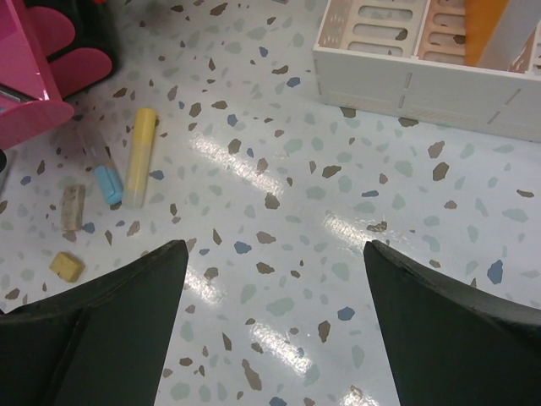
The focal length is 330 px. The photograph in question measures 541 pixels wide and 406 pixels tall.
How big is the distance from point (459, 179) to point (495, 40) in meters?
0.125

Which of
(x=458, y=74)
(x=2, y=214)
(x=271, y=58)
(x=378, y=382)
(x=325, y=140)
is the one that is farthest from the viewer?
(x=2, y=214)

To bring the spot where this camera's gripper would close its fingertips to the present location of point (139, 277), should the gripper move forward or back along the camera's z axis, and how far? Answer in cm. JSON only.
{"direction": "back", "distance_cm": 4.8}

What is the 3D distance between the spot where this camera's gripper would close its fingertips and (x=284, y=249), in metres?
0.189

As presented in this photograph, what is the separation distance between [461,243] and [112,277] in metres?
0.301

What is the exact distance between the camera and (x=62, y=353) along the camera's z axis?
6.5 cm

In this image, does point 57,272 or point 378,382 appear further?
point 57,272

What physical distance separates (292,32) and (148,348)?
38.2 cm

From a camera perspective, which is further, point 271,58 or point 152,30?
point 152,30

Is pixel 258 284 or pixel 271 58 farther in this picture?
pixel 271 58

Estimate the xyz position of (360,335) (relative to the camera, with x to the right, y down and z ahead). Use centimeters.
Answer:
(7.7, 11.7, 30.6)

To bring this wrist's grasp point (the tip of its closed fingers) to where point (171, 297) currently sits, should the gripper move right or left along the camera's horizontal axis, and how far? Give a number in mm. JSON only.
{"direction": "left", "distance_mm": 40}

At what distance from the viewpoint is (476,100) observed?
277 millimetres

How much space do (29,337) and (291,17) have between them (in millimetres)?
423

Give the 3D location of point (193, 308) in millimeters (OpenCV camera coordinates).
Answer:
(-87, 103, 343)

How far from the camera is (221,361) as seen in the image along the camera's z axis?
32.6 centimetres

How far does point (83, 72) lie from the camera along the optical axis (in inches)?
15.78

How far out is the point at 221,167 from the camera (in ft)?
1.214

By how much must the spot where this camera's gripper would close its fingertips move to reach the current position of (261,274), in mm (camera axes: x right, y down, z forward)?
(-14, 49, 187)

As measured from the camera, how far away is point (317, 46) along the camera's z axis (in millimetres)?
278

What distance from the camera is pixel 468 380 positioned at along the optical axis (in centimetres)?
7.0

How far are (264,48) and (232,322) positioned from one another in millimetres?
310

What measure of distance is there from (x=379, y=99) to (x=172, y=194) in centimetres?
24.0

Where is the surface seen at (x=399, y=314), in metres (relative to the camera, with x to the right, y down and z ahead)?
(0.040, 0.035, 0.109)

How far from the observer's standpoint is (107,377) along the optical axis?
82 millimetres

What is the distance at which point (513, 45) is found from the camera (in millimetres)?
228

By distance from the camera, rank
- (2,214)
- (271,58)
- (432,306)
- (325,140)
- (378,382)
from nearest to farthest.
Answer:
(432,306) → (378,382) → (325,140) → (271,58) → (2,214)
